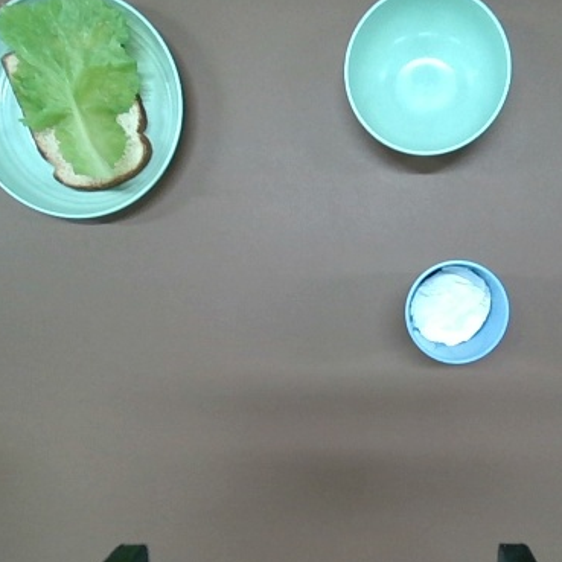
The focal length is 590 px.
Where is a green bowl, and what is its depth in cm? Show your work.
Position in the image: (427, 60)
Edge pixels: (344, 69), (510, 69)
Span in the image = 510 - 344 = 166 px
Actual span ≈ 13.9 cm
Depth = focal length × actual span / span in the image = 590 × 13.9 / 166 = 49.4 cm
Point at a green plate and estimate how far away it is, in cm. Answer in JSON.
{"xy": [0, 140], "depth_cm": 53.9}
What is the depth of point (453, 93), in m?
0.523
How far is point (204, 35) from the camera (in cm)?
53.2
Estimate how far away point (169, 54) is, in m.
0.512
